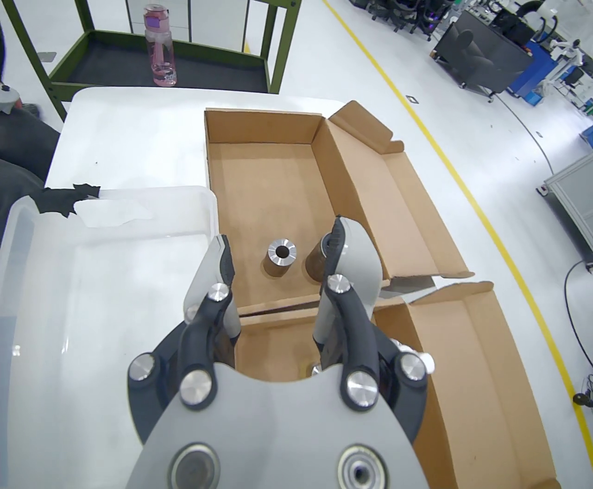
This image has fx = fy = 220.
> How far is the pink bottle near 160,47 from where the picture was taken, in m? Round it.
Approximately 0.63 m.
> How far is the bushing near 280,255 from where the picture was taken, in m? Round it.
Approximately 0.30 m.
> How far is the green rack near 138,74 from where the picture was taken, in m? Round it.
Approximately 0.71 m.
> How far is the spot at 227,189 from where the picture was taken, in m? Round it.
Approximately 0.37 m.
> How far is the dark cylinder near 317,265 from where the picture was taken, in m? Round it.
Approximately 0.30 m.
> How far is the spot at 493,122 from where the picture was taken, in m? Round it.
Approximately 2.45 m.
